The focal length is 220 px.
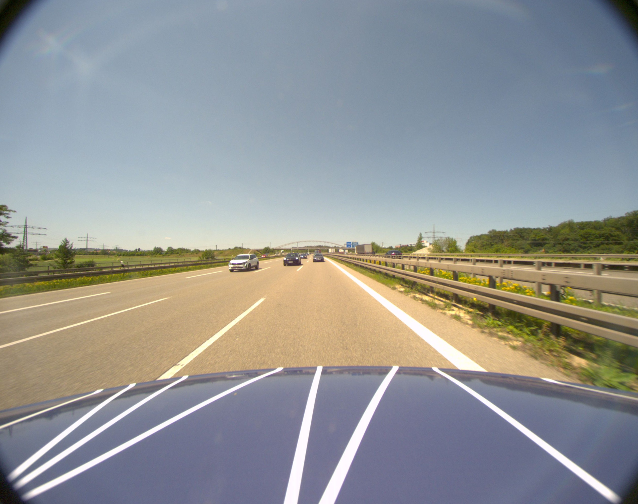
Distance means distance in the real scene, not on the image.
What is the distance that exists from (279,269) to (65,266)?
3069 cm

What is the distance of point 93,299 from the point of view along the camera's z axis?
9.27 meters

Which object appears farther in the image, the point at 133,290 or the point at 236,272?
the point at 236,272

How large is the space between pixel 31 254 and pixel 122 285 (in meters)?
26.8

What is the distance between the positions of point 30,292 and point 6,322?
6.68m

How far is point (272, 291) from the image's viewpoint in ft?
32.9

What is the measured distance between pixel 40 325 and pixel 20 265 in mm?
35621

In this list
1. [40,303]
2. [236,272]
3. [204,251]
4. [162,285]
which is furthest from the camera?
[204,251]

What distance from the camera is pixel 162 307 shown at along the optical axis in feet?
24.4

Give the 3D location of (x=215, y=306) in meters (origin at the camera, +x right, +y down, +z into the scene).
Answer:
(-3.45, 1.71, 7.36)

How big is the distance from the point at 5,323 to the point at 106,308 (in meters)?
2.03

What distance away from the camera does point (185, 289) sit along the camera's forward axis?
11574 mm

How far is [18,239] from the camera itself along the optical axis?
23607mm

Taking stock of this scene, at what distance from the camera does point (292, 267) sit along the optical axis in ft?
84.6

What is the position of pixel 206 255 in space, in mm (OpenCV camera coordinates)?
(-34128, 390, 67257)

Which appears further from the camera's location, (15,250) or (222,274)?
(15,250)

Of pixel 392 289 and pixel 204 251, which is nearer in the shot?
pixel 392 289

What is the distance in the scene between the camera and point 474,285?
809cm

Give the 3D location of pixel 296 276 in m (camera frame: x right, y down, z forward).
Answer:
(-1.65, 1.54, 15.88)

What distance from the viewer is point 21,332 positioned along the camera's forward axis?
5.35m

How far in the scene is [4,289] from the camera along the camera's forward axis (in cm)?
1041

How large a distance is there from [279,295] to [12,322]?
7.47m

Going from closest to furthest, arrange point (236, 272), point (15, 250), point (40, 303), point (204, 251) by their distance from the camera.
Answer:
point (40, 303), point (236, 272), point (15, 250), point (204, 251)
